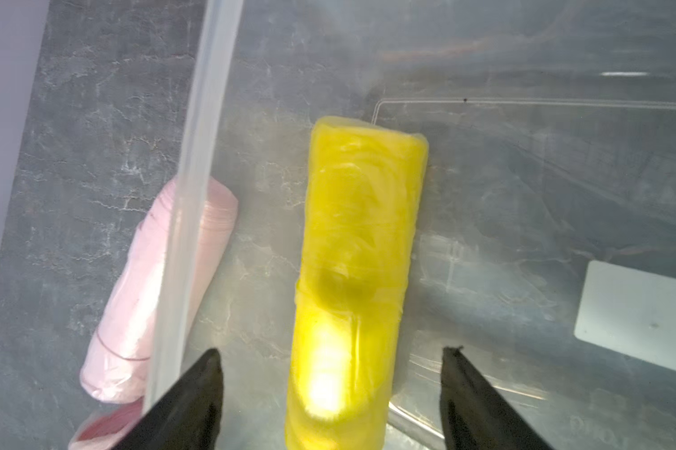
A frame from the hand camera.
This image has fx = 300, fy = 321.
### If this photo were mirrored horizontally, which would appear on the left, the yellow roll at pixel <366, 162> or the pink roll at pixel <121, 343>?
the yellow roll

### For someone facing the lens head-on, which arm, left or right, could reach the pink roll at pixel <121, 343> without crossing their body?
right

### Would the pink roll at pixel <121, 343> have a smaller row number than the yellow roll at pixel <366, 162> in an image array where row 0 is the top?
no

